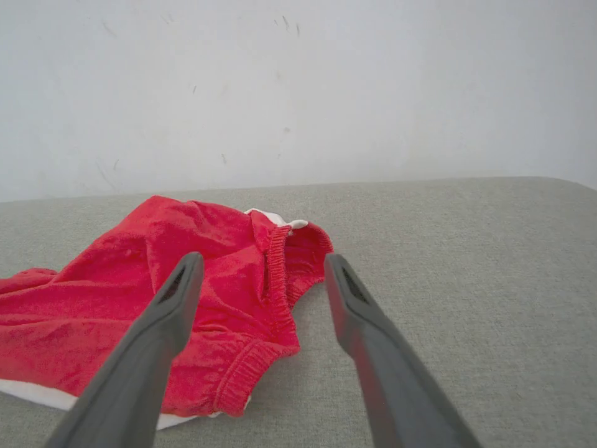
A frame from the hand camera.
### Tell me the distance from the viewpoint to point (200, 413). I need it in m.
~0.163 metres.

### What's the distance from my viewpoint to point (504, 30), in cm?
~46.7 centimetres.

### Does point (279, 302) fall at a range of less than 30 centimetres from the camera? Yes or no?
Yes.

